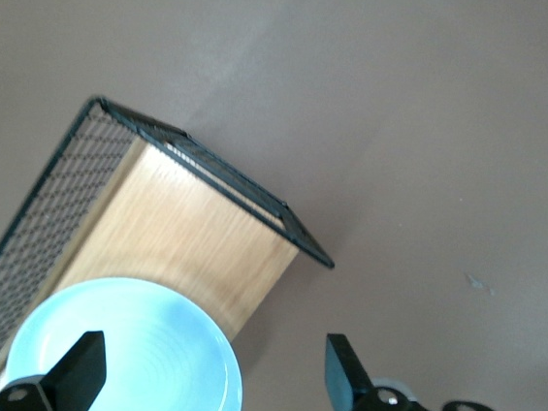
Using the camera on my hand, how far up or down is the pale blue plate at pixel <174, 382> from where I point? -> The up/down move of the end effector in its own frame that lines it up with the pale blue plate at pixel <174, 382> is 0.102 m down.
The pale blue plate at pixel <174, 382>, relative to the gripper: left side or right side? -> Relative to my fingers, the pale blue plate at pixel <174, 382> is on my left.
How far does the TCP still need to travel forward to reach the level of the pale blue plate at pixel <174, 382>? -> Only counting the approach direction, the pale blue plate at pixel <174, 382> is forward of the fingertip plane by 0.136 m.
